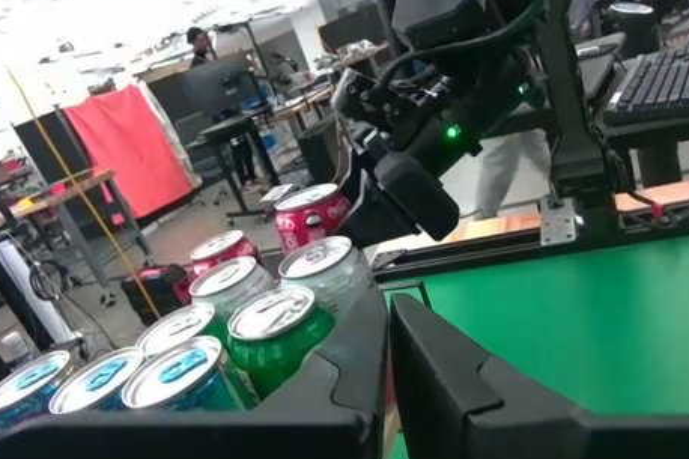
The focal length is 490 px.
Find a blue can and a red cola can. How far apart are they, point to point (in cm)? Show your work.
Blue can: at (15, 401), depth ≈ 26.9 cm
Red cola can: at (310, 209), depth ≈ 37.7 cm
Offset across the image ≈ 19.2 cm
Depth offset = 37.7 − 26.9 = 10.8 cm
Straight-line distance = √(offset across the image² + depth offset²) = √(19.2² + 10.8²) = 22.0 cm
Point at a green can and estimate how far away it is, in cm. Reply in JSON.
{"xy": [280, 325], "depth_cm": 26.1}
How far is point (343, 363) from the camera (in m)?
0.071
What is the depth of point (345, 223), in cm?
36.4
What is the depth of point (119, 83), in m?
5.281
